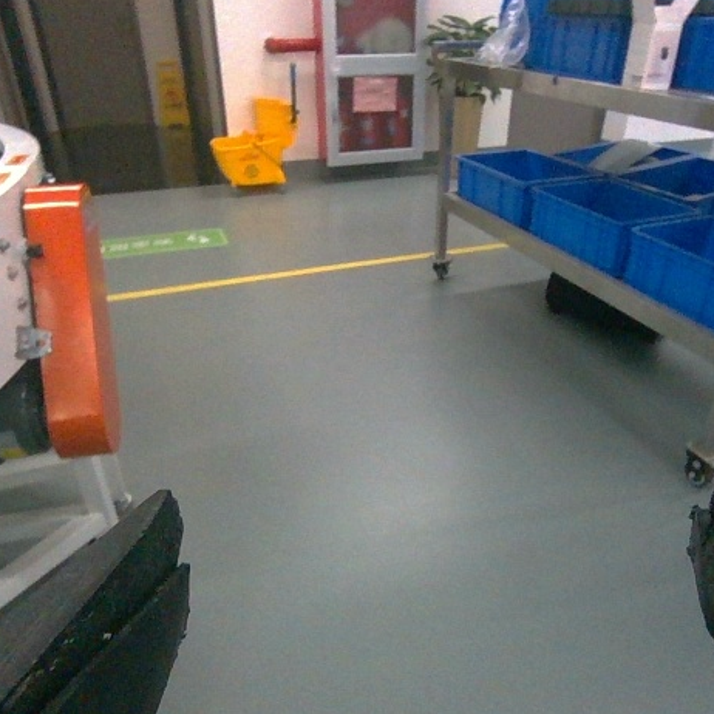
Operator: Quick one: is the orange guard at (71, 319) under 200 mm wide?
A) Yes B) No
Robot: A)
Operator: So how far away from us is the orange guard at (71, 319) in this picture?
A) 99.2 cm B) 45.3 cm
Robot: A)
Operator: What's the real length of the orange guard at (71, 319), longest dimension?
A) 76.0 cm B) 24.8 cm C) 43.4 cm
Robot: C)
